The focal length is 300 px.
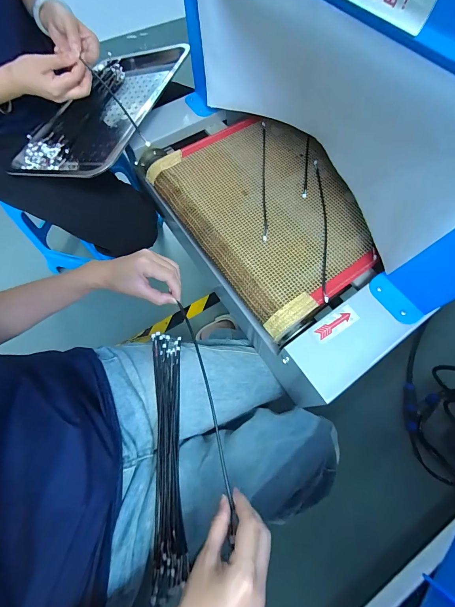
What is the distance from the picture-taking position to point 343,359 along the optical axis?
39.7 centimetres

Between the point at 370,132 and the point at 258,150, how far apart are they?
0.247m

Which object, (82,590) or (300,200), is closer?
(82,590)

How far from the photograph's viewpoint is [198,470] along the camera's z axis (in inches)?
17.90

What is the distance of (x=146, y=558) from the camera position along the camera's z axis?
1.247ft

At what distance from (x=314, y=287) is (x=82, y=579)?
16.76 inches

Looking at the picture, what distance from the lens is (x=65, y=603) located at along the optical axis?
33.9cm

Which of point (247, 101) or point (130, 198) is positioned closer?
point (247, 101)

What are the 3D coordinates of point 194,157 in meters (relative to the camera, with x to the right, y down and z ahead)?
(-0.064, -0.286, 0.537)

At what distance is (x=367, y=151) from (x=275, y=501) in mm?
505

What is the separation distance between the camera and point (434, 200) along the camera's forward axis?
309 mm

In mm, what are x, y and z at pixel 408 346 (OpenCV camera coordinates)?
(585, 127, 963)

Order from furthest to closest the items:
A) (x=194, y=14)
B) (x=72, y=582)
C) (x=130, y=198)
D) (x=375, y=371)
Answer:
1. (x=375, y=371)
2. (x=130, y=198)
3. (x=194, y=14)
4. (x=72, y=582)

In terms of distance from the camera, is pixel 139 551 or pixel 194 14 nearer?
pixel 139 551

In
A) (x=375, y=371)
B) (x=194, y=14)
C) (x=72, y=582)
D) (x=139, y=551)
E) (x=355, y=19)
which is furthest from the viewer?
(x=375, y=371)

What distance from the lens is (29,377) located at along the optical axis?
380 mm

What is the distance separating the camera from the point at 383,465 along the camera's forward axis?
89.7cm

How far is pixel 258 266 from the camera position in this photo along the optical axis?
1.502 feet

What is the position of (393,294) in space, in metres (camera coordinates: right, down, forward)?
(0.241, -0.018, 0.421)

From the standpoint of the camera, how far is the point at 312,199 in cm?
49.5

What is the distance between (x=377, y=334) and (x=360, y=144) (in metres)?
0.261

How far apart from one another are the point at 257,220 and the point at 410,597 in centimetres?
43.0

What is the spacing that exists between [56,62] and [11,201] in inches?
12.60
